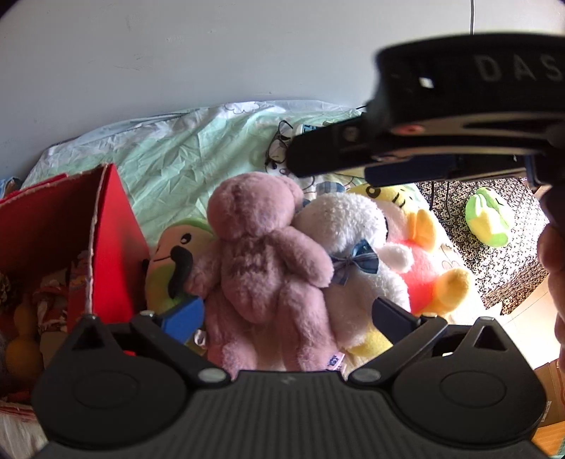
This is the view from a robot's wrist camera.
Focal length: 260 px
Question: Estimate the real-world distance between the red open box at (106,233) and the blue bow at (357,247).
Answer: 0.177 m.

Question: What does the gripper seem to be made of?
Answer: It seems to be made mostly of black plastic.

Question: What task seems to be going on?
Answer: Picking up or sorting plush toys

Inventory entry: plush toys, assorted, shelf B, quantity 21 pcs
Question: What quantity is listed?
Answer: 21 pcs

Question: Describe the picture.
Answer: A black gripper is in front of a pile of colorful plush toys, with an open red box on the left and a pale green sheet behind them.

